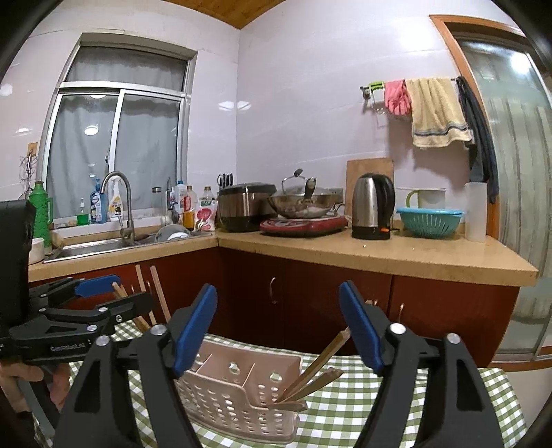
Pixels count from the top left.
Q1. How far is the point at (200,118) to the point at (312,183)? Report lengths in mm. Number only.
A1. 1257

Q2. In this image, which is closer: the point at (200,118) or the point at (341,400)?
A2. point at (341,400)

Q3. Need the camera-distance difference: the point at (137,92) minus the point at (312,183). Report lengths in mm. Number only.
A3. 401

